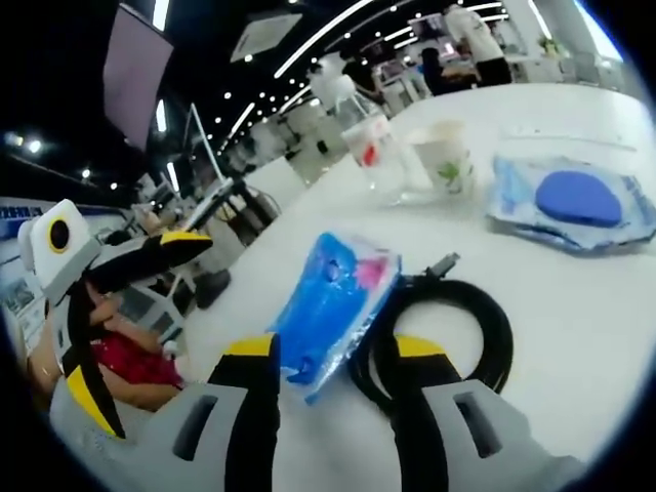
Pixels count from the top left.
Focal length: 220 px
Could you tell me how far apart the spot at pixel column 415, row 114 and the spot at pixel column 411, row 320 really are? (Unit: centimetres) Number only.
=> 72.9
From the camera, how far is the spot at pixel column 489, row 360? (Unit: centimetres) Number only.
=> 8.7
Tell me which of the spot at pixel column 379, row 73 and the spot at pixel column 494, row 224 sits nearer to the lens.
=> spot at pixel column 494, row 224
Quick one: how much further out is the spot at pixel column 415, row 114 than the spot at pixel column 411, row 320? (Unit: centimetres) Number only.
=> 47.5
How far off is the spot at pixel column 298, row 331 from whoever took this picture? (Unit: centimetres) Number only.
=> 14.5
Range to the spot at pixel column 284, row 140? (Unit: centimetres) Number only.
=> 435.0
